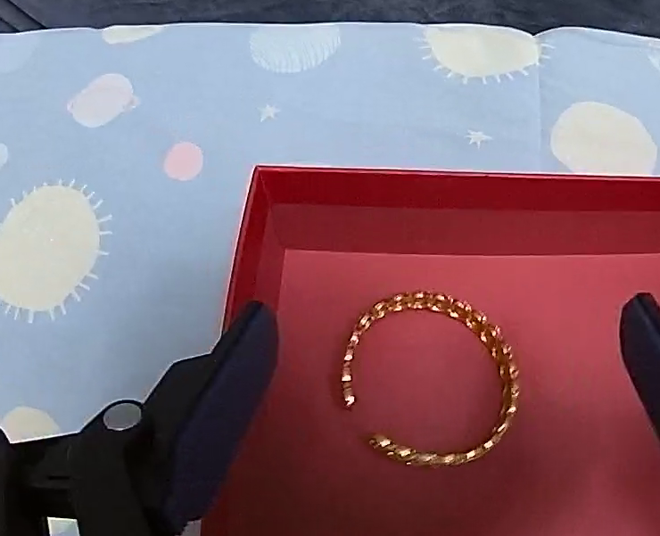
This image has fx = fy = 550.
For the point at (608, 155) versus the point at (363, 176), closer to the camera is the point at (363, 176).
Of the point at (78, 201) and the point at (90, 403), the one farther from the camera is the point at (78, 201).
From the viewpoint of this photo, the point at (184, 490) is eight centimetres away.
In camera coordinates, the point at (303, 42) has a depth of twenty-six centimetres.
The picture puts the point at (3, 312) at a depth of twenty centimetres.
